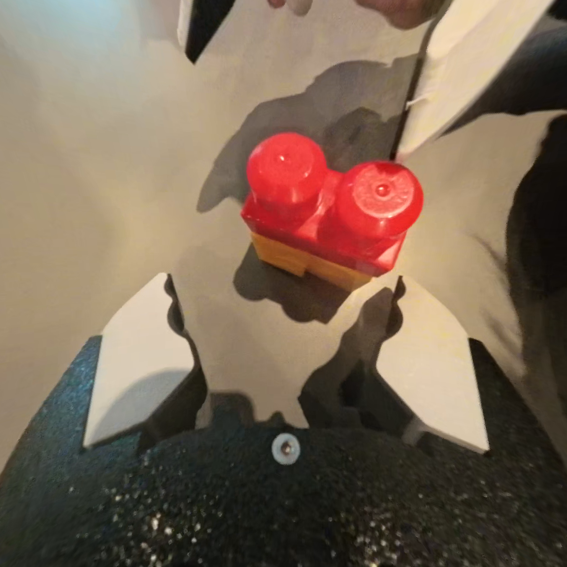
Question: Depth-wise, point (11, 142) or point (452, 279): which comes first?
[a] point (11, 142)
[b] point (452, 279)
Answer: b

Question: Pick the nearer of point (75, 114) and point (418, 397).
[a] point (75, 114)
[b] point (418, 397)
Answer: b

Question: Estimate the camera's range to point (410, 347).
[a] 0.078m
[b] 0.042m
Answer: a

Question: At what distance from the camera does point (316, 400) appear?
[a] 0.238m
[b] 0.135m
Answer: b

Question: What's the depth to point (256, 347)?
[a] 0.253m
[b] 0.450m
[c] 0.798m
[d] 0.143m
Answer: d

Question: Roughly how far is point (316, 400) from point (452, 279) in the actual scene?
[a] 0.520m
[b] 0.241m
[c] 1.122m
[d] 0.111m
Answer: d

Question: What distance separates point (256, 347) from point (410, 347)?
[a] 0.055m
[b] 0.089m
[c] 0.142m
Answer: b

Question: Find the distance between point (11, 142) and point (418, 397).
[a] 0.301m
[b] 1.330m
[c] 0.143m
[d] 0.632m
Answer: a

